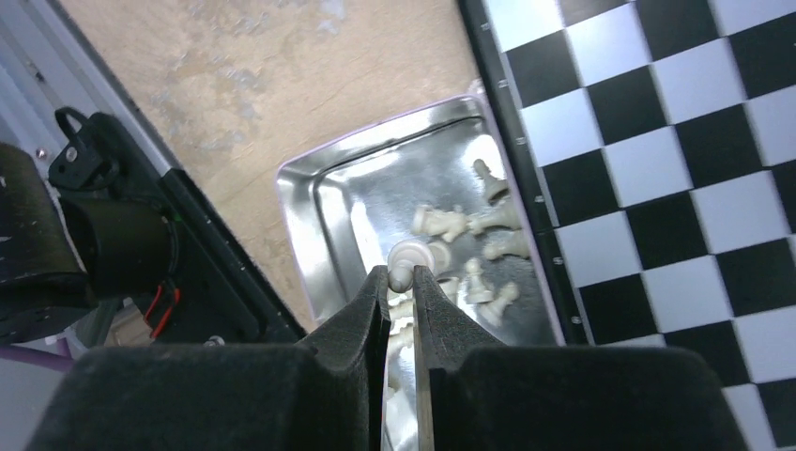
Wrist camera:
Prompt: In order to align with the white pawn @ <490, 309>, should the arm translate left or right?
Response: right

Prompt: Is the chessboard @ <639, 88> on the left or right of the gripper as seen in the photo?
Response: right

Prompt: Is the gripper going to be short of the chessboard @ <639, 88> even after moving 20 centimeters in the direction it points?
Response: No.

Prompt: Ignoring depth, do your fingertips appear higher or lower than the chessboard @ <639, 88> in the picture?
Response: Lower.

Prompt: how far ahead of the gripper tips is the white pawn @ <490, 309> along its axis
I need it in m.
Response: 0.025

